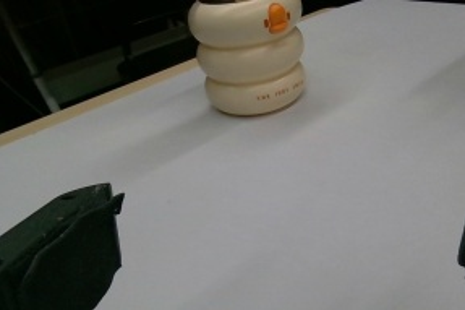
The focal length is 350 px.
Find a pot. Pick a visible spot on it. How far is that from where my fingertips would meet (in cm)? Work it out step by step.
Where the fingertips would meet: pixel (295, 201), depth ≈ 11.2 cm
Pot: pixel (248, 62), depth ≈ 30.4 cm
Ahead = object depth − fingertip depth = 30.4 − 11.2 = 19.2 cm
Right of the fingertips ≈ -2.3 cm
Down from the fingertips ≈ -11.6 cm
Straight-line distance = √(ahead² + right² + down²) = √(19.2² + (-2.3)² + (-11.6)²) = 22.5 cm
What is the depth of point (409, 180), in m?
0.243
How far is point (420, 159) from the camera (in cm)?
25.9
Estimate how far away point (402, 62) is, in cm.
40.2
